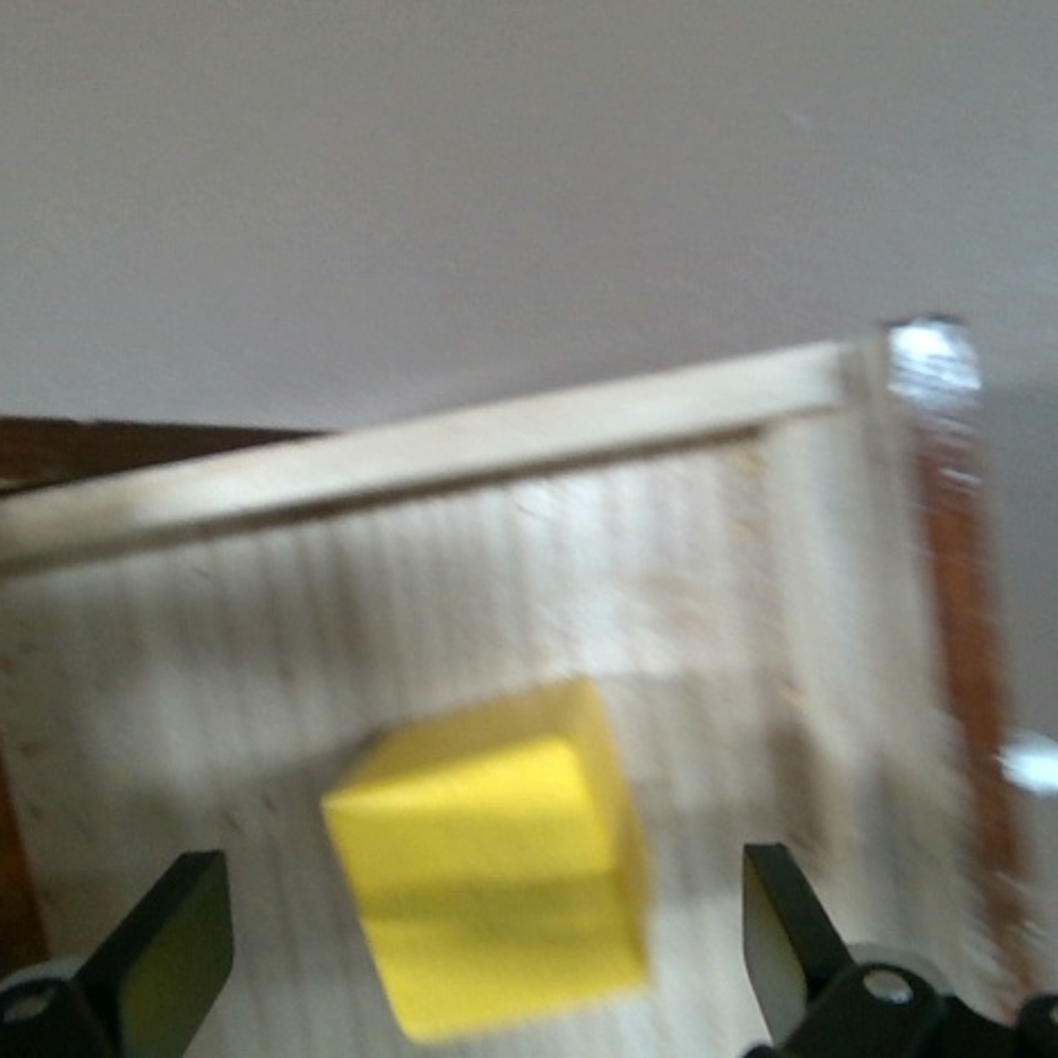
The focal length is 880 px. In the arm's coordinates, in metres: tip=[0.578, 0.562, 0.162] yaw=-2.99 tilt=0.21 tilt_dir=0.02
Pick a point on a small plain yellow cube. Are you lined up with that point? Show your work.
Small plain yellow cube: pixel (491, 860)
Where the gripper would land: (488, 864)
Offset right in the image: about 0.005 m
Offset up in the image: about 0.007 m
Image right, in the arm's axes = (cos(yaw), sin(yaw)) = (cos(-2.99), sin(-2.99)) = (-0.989, -0.151)
Image up, in the arm's axes = (-sin(yaw), cos(yaw)) = (0.151, -0.989)
Move = offset right * image right + offset up * image up = 0.005 * (-0.989, -0.151) + 0.007 * (0.151, -0.989) = (-0.004, -0.008) m
New position = tip + move = (0.578, 0.562) + (-0.004, -0.008) = (0.574, 0.554) m
Distance to move = sqrt((-0.004)^2 + (-0.008)^2) = 0.009 m
Lined up (within 0.02 m)? 0.009 < 0.02, so yes
